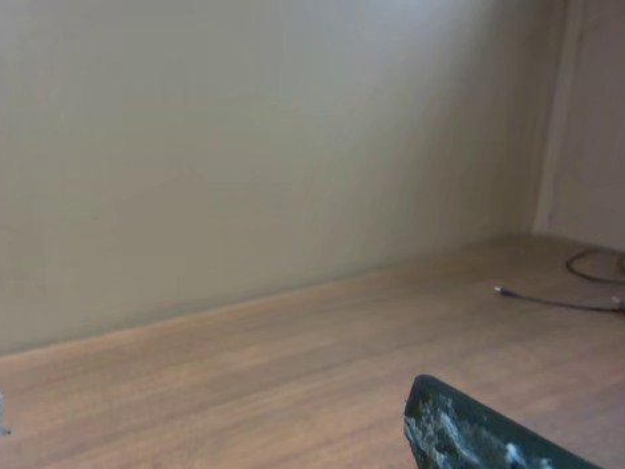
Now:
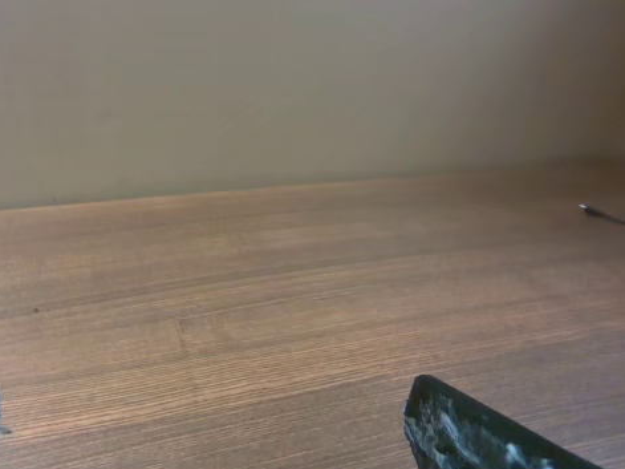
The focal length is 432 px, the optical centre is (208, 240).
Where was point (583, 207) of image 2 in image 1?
[498, 290]
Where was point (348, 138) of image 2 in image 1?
[289, 252]
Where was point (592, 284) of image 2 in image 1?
[516, 368]
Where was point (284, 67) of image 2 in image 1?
[223, 201]
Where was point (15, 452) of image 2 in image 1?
out of view
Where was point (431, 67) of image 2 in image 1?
[349, 184]
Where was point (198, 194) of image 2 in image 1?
[159, 323]
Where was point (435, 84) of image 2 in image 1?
[355, 197]
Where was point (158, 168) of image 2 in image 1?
[120, 303]
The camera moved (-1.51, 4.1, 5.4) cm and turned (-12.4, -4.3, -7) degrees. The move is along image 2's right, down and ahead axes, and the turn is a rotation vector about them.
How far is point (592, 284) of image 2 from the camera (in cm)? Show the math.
In image 1: (516, 368)
Lens distortion: small
With the camera's turn undone = (516, 368) rotated by (12.4, 4.3, 7) degrees = (538, 314)
Shift in x = 538 - 592 = -54 px
Pixels from centre = 538 - 208 = 330 px
Depth = (focal length × move right - pixels from centre × move ahead) / shift = (432 × (-1.51) - 330 × 5.4) / (-54) = (-652.32 - 1782) / (-54) = -2434.32 / (-54) = 45.1 cm
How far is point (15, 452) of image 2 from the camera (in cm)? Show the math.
In image 1: out of view, so can't triangulate
Depth by eye ≈ 27.0 cm
